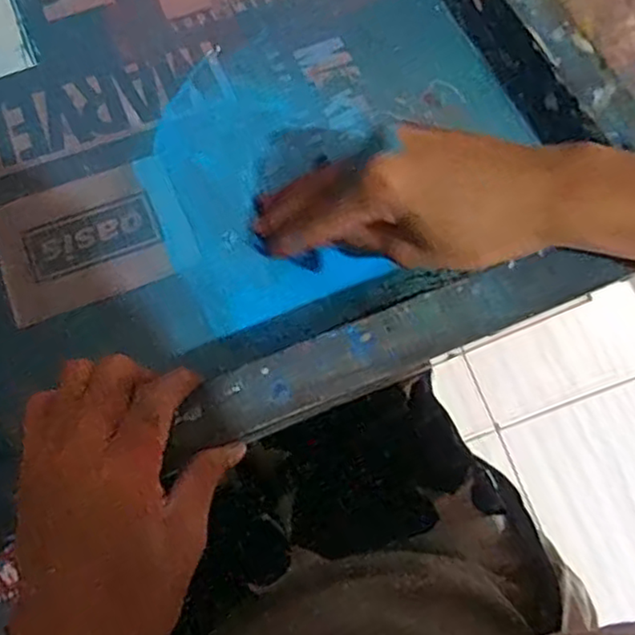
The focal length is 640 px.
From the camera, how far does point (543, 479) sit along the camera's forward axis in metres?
1.19

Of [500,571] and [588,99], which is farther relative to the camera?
[500,571]

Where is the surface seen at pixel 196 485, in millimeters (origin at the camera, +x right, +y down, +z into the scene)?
(-55, 71, 281)

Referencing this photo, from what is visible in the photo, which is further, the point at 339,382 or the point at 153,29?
the point at 153,29

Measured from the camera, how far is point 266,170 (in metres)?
0.39

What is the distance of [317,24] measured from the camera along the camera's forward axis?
42.5 cm

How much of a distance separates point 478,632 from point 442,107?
0.33 meters

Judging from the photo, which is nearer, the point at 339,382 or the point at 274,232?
the point at 339,382

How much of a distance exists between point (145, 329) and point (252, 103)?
0.17 metres

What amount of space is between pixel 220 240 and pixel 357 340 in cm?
10.3

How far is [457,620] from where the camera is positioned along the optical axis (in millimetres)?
451

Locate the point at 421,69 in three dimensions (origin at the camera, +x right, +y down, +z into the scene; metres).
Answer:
(0.065, -0.167, 0.425)

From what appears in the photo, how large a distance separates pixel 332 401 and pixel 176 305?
0.10 metres

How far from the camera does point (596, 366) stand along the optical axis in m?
1.21

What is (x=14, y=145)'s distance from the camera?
0.37 meters

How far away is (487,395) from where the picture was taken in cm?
118.0

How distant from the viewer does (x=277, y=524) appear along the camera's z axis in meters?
0.46

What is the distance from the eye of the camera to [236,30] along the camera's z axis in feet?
1.35

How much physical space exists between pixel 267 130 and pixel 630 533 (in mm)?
1059

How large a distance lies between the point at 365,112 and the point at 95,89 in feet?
0.58

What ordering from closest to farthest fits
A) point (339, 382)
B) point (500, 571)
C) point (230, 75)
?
point (339, 382), point (230, 75), point (500, 571)

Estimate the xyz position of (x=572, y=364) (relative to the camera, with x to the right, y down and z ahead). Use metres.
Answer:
(0.415, 0.066, 1.210)

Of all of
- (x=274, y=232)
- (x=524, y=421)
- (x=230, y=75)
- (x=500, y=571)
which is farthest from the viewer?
(x=524, y=421)
